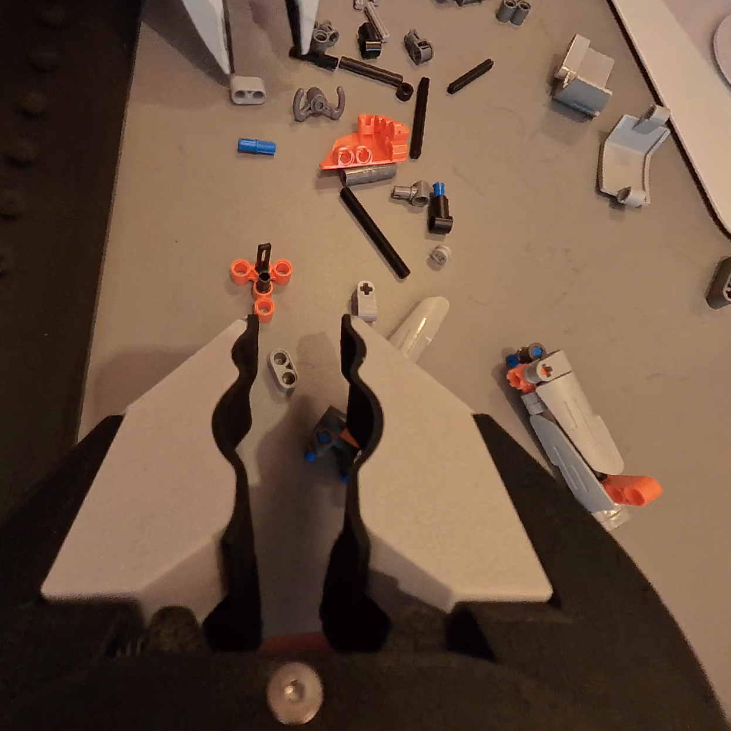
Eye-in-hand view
From the camera, how far is the point at column 454, row 633 in inches?
2.7 in.
Please compare the point at column 656, row 114 and the point at column 17, row 630 and say which is nearer to the camera.
The point at column 17, row 630.
which one is more distant the point at column 456, row 68 or the point at column 154, row 719
The point at column 456, row 68.
quick check: the point at column 579, row 714 or the point at column 389, row 213 closer to cam?
The point at column 579, row 714.
